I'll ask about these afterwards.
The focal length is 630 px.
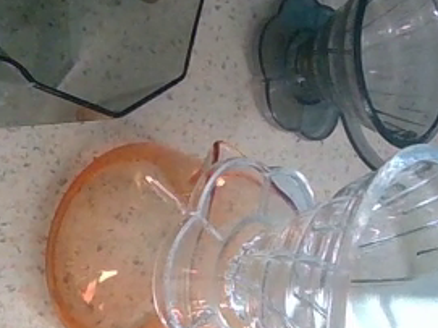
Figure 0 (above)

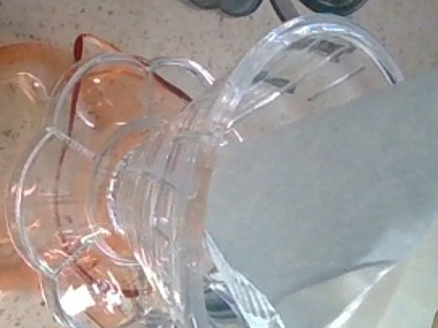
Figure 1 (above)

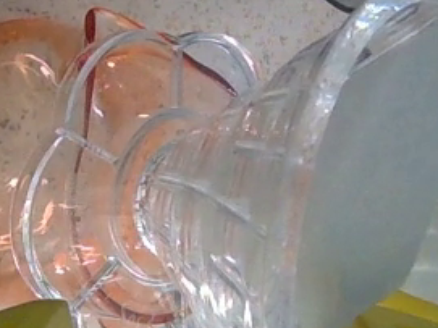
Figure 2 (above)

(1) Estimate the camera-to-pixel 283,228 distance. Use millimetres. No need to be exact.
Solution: 88 millimetres
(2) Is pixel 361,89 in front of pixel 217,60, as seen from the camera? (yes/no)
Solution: yes
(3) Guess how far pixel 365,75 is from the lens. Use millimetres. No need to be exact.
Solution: 100 millimetres
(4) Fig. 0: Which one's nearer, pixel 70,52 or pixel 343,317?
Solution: pixel 343,317
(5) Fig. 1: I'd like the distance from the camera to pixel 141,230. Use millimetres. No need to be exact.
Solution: 171 millimetres
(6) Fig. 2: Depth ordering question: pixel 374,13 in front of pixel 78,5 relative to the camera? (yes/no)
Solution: yes
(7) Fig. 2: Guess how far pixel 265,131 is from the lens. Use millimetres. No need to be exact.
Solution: 107 millimetres
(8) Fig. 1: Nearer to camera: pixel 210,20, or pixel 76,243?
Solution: pixel 76,243
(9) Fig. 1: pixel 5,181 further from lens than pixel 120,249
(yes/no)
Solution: yes
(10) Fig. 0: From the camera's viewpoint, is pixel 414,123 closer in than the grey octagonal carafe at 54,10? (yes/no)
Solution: no
